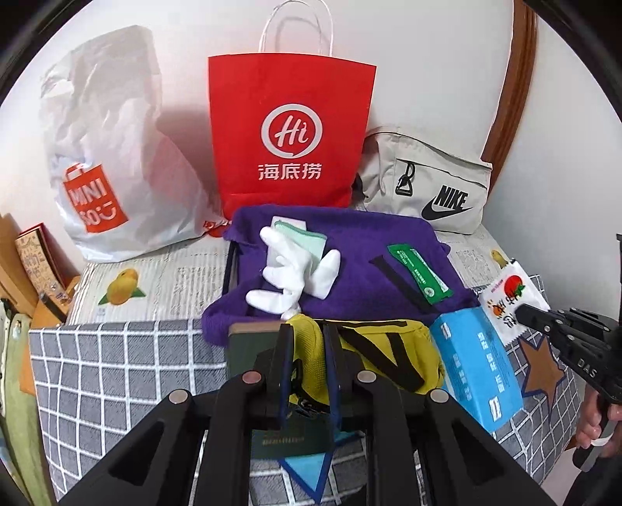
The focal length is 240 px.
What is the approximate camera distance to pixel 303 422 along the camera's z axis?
0.156 meters

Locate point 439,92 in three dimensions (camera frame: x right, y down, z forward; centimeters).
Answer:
(30.9, -41.4, 37.5)

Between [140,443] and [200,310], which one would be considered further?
[200,310]

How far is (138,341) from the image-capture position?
0.709 ft

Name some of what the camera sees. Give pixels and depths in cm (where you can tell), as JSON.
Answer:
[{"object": "beige Nike bag", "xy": [428, 183], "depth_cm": 37.8}, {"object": "dark green book", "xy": [249, 346], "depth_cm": 19.2}, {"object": "yellow mesh pouch", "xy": [381, 354]}, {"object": "green packet", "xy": [420, 278], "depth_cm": 33.8}, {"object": "white Miniso bag", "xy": [105, 156]}, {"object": "purple fleece cloth", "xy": [350, 265], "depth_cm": 34.7}]

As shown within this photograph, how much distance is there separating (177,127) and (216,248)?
252 millimetres

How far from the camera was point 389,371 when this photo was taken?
120 mm

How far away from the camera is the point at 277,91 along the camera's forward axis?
9.69 inches

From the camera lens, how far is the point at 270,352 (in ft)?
0.319

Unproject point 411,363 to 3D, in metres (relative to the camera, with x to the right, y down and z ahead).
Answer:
(0.061, 0.054, 0.122)

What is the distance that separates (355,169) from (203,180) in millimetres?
250

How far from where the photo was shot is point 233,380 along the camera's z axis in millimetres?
74

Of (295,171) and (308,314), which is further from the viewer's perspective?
(295,171)

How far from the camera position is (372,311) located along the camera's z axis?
0.297 m

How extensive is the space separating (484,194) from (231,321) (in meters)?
0.569

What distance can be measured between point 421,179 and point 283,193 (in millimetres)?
250

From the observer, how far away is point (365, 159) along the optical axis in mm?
407

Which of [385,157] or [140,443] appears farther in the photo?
[385,157]
